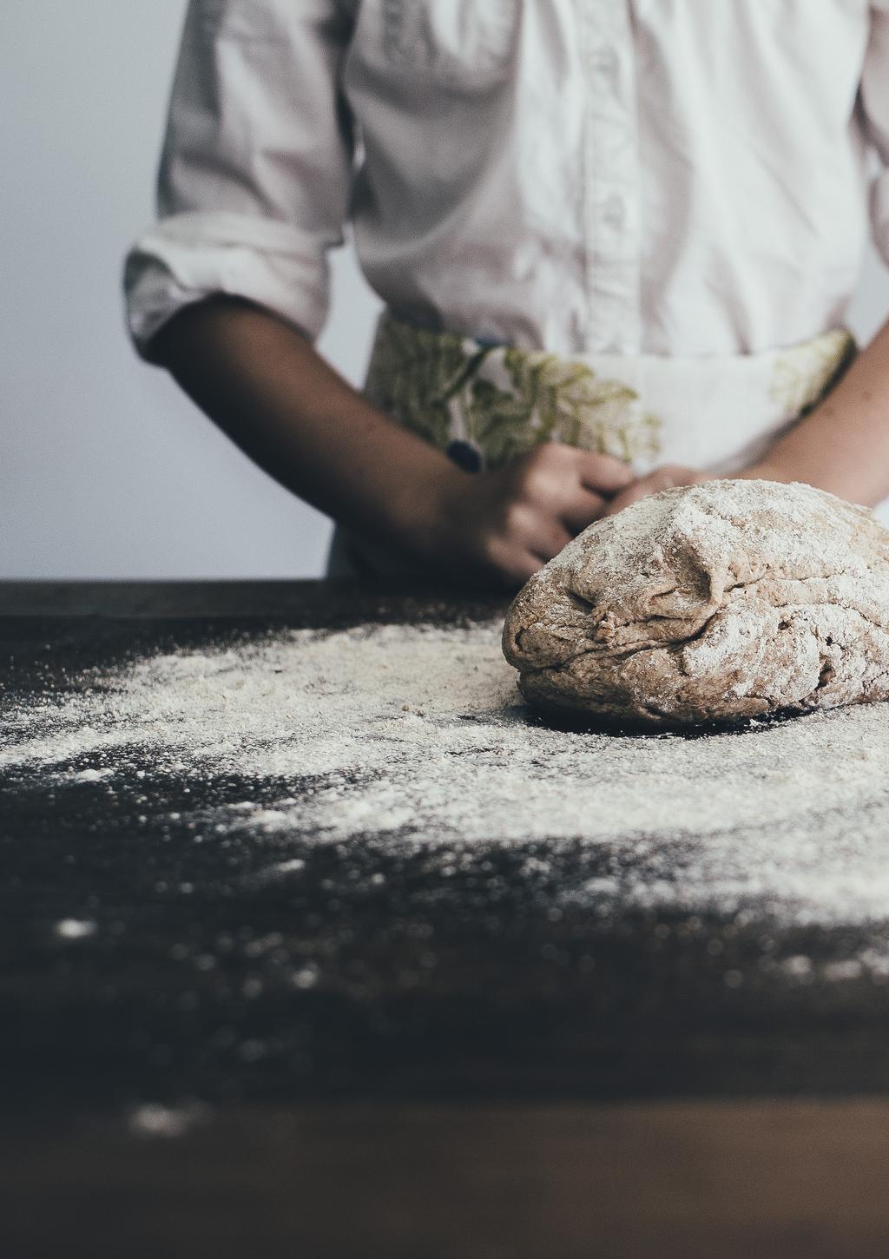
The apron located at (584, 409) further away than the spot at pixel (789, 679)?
yes
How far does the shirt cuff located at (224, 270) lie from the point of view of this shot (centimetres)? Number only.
114.6
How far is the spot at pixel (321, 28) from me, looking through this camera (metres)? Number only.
1.145
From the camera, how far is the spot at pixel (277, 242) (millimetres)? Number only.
1169
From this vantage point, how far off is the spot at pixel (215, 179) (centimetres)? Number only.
117.3
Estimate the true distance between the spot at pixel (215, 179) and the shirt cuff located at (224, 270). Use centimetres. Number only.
7.0
